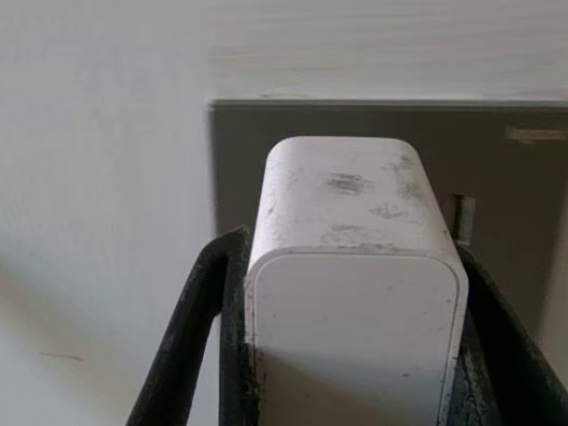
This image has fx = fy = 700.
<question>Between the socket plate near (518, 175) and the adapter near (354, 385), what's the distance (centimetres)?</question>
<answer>8.8 centimetres</answer>
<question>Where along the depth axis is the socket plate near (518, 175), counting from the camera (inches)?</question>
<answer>6.4 inches</answer>
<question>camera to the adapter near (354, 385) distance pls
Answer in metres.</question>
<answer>0.095 metres</answer>
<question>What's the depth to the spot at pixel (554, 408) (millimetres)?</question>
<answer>84 millimetres</answer>
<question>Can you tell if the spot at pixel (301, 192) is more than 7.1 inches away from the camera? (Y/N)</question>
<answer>N</answer>
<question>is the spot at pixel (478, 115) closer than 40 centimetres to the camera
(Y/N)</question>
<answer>Y</answer>
